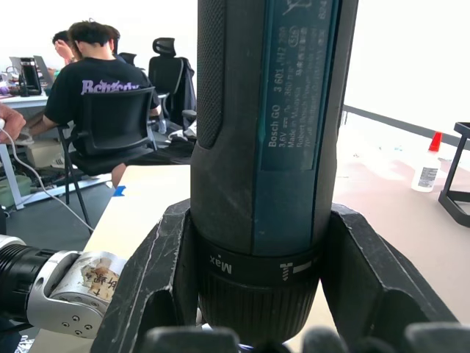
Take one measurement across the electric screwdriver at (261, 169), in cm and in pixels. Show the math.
Actual size ≈ 3.5 cm
Edges: (192, 167), (335, 173)
Size in the image = √((335 - 192)² + (173 - 167)²) = 143 px
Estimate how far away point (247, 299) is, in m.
0.073
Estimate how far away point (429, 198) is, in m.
0.548
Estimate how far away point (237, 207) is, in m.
0.065
